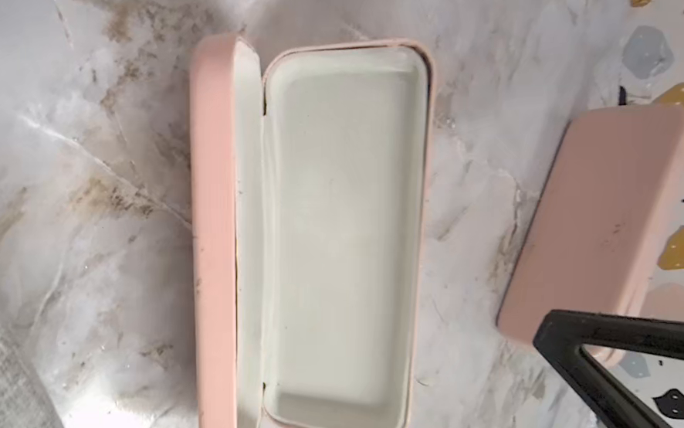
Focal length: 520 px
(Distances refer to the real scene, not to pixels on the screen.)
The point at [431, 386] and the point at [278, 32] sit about 238 millimeters from each other.
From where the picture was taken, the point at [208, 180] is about 156 millimeters away.
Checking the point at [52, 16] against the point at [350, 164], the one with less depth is the point at [52, 16].
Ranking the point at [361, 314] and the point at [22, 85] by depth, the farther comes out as the point at [361, 314].
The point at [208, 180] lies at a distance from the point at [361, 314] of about 116 millimeters.
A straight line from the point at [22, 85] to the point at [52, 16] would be 24 millimeters long.
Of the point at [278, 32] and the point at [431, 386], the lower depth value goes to the point at [278, 32].
